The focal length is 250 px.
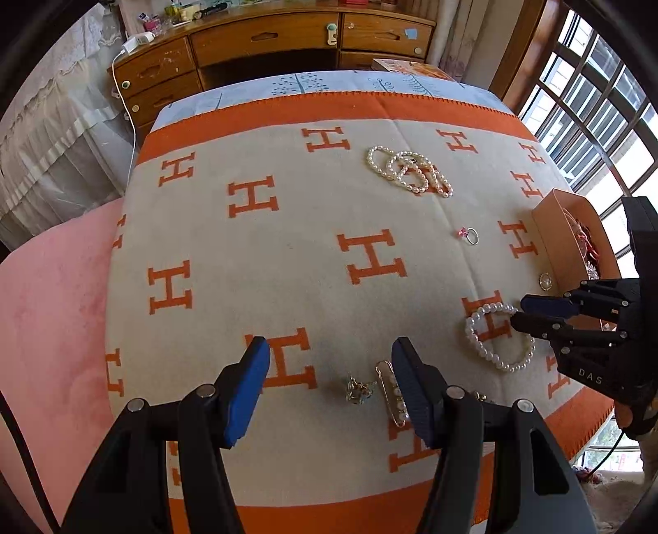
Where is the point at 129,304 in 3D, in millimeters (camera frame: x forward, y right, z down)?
(179, -181, 23)

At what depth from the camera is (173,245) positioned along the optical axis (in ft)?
0.654

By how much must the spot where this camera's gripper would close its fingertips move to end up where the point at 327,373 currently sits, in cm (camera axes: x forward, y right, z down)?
(3.8, 0.0, 3.1)

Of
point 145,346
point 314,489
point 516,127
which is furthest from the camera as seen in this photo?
point 516,127

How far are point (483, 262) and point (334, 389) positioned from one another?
171 millimetres

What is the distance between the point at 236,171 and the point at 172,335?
0.553ft

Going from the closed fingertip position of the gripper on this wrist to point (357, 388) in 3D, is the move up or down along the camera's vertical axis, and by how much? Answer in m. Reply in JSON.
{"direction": "down", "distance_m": 0.039}

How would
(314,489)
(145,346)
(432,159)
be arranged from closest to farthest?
(314,489)
(145,346)
(432,159)

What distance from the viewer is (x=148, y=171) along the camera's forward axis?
234mm

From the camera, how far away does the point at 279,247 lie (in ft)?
0.658

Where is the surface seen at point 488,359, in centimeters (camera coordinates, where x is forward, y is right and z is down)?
(16.8, 13.1, 6.5)

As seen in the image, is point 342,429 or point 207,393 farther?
point 342,429

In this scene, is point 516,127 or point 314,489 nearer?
point 314,489

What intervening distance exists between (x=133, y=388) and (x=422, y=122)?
43.5 centimetres

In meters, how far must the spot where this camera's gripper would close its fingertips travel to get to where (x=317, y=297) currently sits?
0.061

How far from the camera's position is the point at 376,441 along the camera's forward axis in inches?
5.96

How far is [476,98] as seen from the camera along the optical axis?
32.5cm

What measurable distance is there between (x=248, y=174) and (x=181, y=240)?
0.092 m

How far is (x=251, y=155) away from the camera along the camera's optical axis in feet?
0.779

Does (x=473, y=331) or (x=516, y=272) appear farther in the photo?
(x=516, y=272)

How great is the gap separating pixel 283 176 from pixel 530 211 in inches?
11.53

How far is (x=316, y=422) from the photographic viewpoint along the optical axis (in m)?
0.156

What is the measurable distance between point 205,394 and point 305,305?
0.384 feet

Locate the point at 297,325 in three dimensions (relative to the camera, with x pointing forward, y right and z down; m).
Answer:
(0.180, -0.022, 0.034)

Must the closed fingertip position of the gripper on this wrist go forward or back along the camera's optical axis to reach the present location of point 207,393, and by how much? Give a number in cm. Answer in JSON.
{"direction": "back", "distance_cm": 5.8}

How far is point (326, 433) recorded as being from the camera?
0.153 meters

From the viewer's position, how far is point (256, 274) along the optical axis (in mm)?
192
